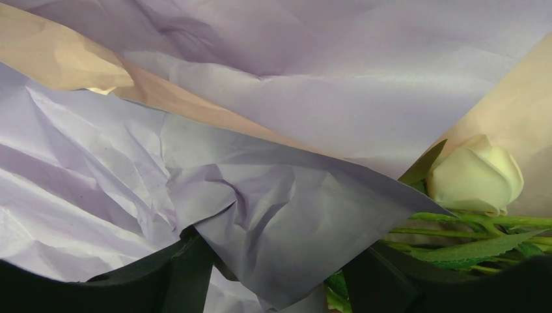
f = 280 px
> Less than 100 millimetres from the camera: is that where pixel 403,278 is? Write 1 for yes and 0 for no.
1
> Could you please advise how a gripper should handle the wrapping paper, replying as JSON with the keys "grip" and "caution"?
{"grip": "Pinch a loose fold gently and move slowly", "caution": "Avoid pulling hard, as the paper could tear"}
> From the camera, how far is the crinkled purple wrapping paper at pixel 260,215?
112 millimetres
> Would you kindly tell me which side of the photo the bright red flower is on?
The flower is actually a pale cream colour rather than bright red, and it is on the right side of the photo.
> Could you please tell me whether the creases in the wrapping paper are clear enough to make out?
Yes, the creases in the paper can be seen clearly.
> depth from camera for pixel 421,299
62 millimetres
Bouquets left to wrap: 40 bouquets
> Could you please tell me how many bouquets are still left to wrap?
There are 40 bouquets left to wrap.
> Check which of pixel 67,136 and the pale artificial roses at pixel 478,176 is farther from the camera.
pixel 67,136
